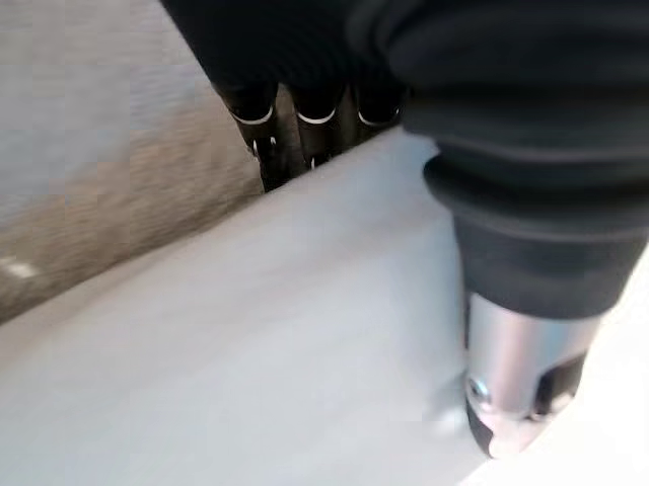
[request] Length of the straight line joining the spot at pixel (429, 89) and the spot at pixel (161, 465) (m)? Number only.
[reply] 0.118
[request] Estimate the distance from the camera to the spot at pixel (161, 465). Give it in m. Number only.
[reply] 0.093
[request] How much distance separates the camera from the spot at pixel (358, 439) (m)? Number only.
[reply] 0.102
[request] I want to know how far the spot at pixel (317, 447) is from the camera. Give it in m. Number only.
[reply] 0.100
